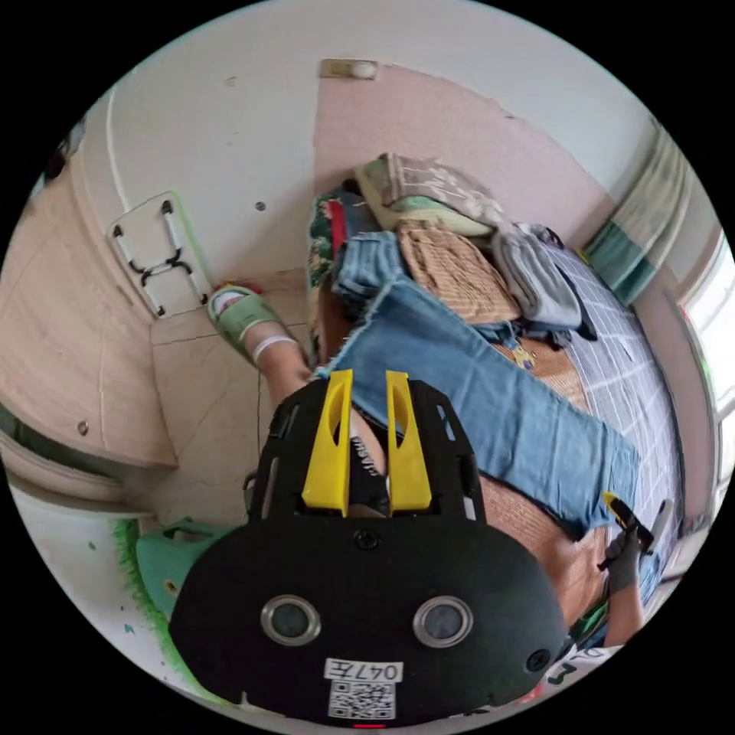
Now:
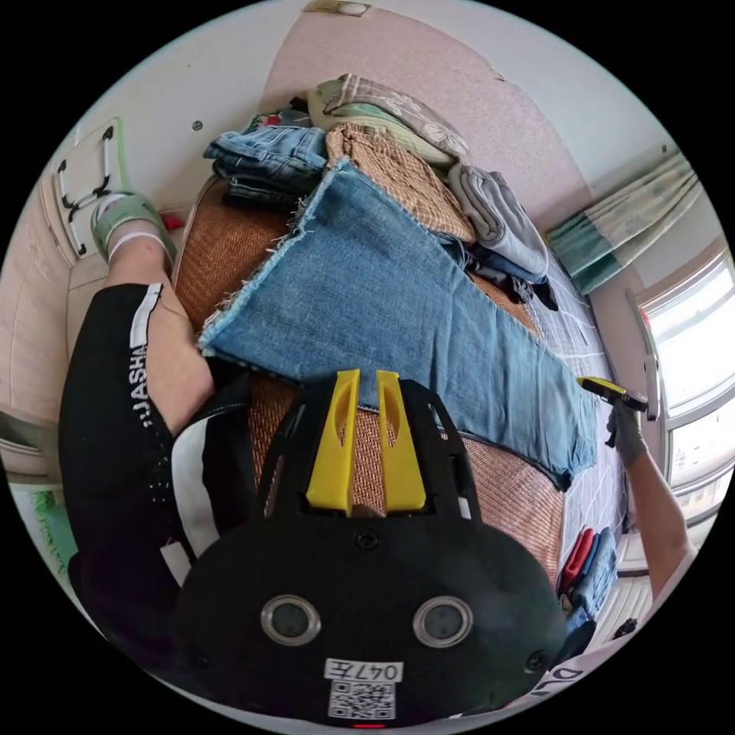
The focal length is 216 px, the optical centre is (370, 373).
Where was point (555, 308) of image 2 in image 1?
[595, 338]
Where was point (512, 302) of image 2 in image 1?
[553, 351]
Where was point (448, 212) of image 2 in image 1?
[499, 300]
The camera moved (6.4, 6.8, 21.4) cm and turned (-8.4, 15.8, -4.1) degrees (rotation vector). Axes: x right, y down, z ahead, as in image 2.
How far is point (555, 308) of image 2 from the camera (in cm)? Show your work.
Match in image 1: (595, 338)
Lens distortion: too large to triangulate
Depth by eye: about 68.6 cm
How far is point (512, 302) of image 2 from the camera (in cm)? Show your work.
Match in image 1: (553, 351)
Lens distortion: too large to triangulate
Depth by eye: about 52.6 cm
